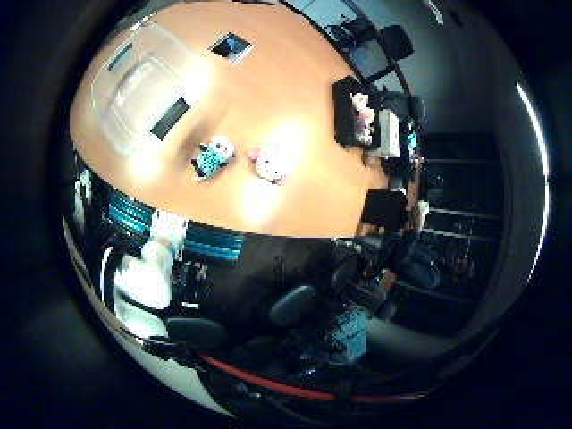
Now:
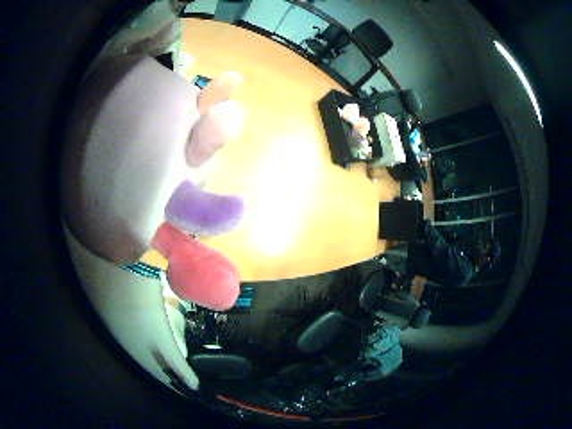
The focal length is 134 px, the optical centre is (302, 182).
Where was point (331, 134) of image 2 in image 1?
[338, 115]
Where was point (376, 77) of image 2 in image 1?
[389, 77]
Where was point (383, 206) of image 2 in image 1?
[370, 193]
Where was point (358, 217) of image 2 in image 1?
[346, 195]
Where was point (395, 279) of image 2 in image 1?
[367, 267]
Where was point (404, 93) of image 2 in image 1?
[412, 99]
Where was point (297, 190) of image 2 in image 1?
[300, 155]
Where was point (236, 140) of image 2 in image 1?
[255, 98]
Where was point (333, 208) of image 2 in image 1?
[327, 180]
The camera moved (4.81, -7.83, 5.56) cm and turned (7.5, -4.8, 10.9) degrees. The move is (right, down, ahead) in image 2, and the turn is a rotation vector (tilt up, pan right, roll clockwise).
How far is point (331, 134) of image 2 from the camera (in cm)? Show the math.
Match in image 1: (338, 115)
Lens distortion: small
Without the rotation = (338, 115) rotated by (-7.5, 4.8, -10.9) degrees = (336, 128)
Shift in y = 128 - 134 = -6 px, too small to triangulate
Estimated depth ≈ 68.7 cm
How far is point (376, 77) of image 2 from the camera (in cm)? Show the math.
Match in image 1: (389, 77)
Lens distortion: too large to triangulate
Estimated depth ≈ 205.8 cm
